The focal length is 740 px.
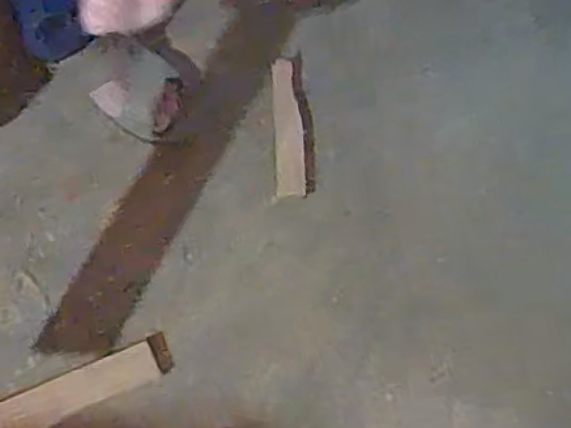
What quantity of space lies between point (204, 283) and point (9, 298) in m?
0.207

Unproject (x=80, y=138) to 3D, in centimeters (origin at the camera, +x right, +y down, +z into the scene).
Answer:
(-23.7, -8.7, 82.1)

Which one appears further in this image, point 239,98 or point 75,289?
point 239,98

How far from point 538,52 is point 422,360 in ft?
1.462

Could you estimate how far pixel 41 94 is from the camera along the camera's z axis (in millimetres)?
817

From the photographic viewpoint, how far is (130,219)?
79.8 centimetres

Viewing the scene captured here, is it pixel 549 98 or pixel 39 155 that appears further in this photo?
pixel 549 98

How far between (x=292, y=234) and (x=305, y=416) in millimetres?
194

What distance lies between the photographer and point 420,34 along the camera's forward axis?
1.034m

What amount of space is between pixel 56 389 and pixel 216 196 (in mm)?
273

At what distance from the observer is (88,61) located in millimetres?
825

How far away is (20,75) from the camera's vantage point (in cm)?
80.4

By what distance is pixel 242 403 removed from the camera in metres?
0.736

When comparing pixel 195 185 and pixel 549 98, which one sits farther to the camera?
pixel 549 98

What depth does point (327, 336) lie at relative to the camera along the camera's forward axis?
30.47 inches

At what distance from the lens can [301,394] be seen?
746mm

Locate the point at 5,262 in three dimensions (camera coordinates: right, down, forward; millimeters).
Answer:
(-301, 53, 755)

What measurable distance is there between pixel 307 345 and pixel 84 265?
0.249m

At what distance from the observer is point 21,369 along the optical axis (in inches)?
27.94

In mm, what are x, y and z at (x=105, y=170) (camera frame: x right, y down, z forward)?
(-206, -50, 815)

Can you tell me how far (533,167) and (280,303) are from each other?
363 mm
